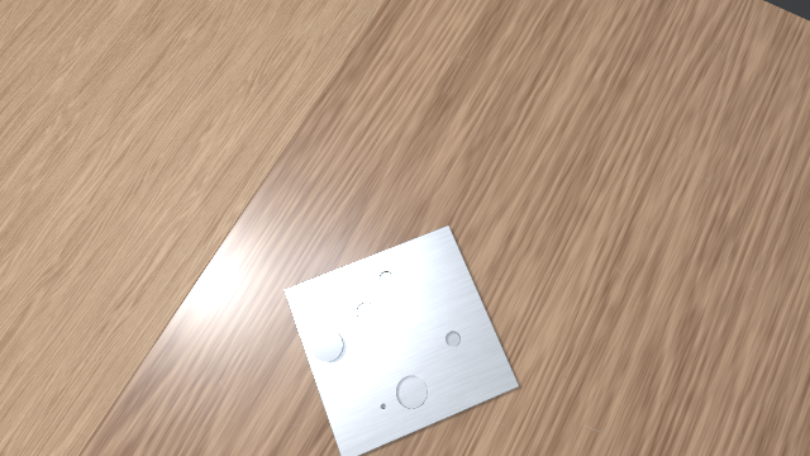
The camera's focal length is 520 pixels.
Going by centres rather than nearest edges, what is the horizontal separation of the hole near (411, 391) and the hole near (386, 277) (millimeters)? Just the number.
95

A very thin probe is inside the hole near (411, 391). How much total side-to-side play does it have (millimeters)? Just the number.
26

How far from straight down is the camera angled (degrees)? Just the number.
15

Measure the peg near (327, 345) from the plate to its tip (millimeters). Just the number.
7

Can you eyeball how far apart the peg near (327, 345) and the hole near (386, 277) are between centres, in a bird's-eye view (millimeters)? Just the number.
74

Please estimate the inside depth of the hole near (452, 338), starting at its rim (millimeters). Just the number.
5

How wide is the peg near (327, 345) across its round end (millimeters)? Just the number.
26

